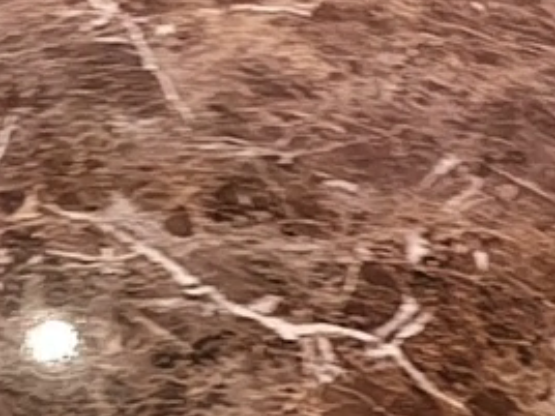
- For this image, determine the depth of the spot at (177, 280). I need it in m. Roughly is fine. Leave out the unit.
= 0.33
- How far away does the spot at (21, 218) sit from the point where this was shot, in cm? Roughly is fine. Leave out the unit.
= 36
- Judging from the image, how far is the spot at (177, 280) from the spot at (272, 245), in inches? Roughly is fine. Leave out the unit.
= 2
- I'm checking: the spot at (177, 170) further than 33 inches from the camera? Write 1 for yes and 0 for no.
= 0
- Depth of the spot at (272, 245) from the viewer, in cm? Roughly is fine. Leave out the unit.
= 33
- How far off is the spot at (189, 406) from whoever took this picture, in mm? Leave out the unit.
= 311
